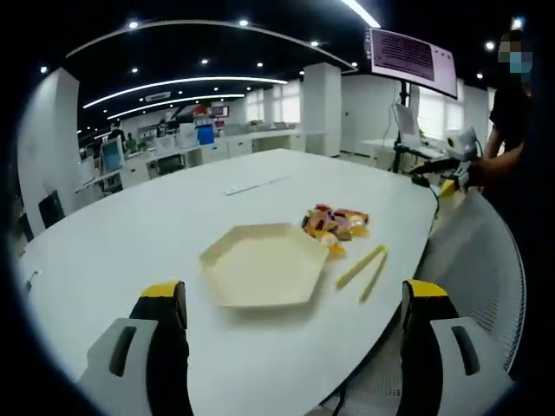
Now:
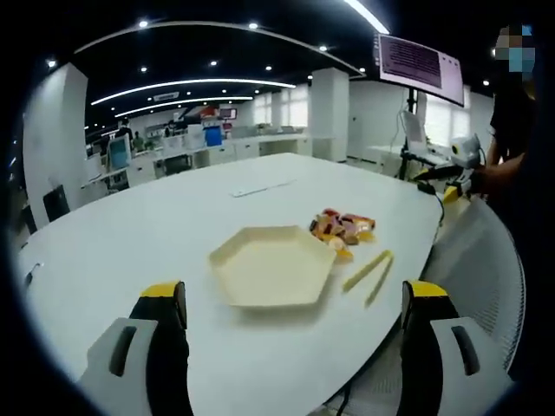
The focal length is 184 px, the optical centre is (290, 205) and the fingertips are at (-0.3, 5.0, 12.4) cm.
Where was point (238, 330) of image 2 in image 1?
[233, 330]
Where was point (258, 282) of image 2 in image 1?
[250, 281]
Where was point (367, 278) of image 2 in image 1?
[361, 274]
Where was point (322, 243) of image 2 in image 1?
[314, 239]
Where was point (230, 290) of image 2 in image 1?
[222, 291]
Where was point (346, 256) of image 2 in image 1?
[339, 252]
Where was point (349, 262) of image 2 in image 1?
[341, 258]
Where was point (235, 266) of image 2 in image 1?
[226, 266]
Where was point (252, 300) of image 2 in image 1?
[245, 300]
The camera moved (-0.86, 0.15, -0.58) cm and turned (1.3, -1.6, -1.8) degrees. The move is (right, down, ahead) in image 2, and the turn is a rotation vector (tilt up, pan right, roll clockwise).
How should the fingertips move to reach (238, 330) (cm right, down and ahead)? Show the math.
Same point in image 1: (233, 330)
Lens distortion: too large to triangulate
Depth ≈ 19.8 cm
Right of the camera ≈ -6.9 cm
Down from the camera ≈ 16.8 cm
Offset = (right, down, depth) - fingertips = (-6.9, 16.8, 19.8) - (-0.3, 5.0, 12.4) = (-6.6, 11.8, 7.4) cm
Between the fingers? no
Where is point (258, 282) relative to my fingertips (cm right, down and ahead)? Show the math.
Same point in image 1: (250, 281)
Lens distortion: small
With the camera's turn undone = (250, 281) rotated by (-1.3, 1.6, 1.8) degrees = (253, 284)
Parallax in x = 253 - 258 = -5 px, too small to triangulate
Depth ≈ 27.8 cm
Right of the camera ≈ -5.1 cm
Down from the camera ≈ 12.4 cm
Offset = (right, down, depth) - fingertips = (-5.1, 12.4, 27.8) - (-0.3, 5.0, 12.4) = (-4.8, 7.4, 15.4) cm
Between the fingers? no
